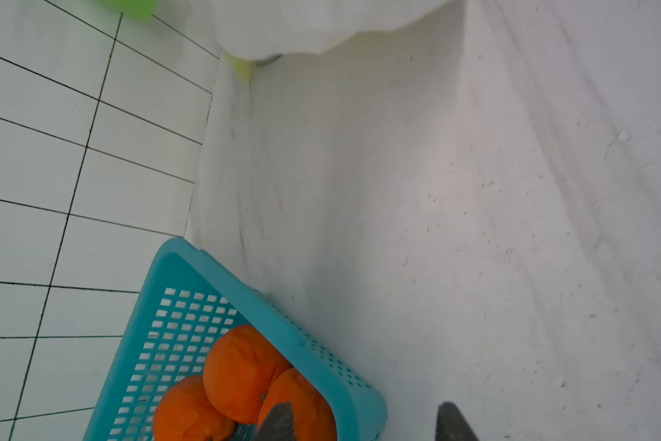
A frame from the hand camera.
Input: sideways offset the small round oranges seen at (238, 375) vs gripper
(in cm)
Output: 9.4 cm left
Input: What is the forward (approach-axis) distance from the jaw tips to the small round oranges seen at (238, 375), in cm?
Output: 14.3 cm
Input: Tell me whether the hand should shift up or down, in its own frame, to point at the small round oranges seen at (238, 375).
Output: down
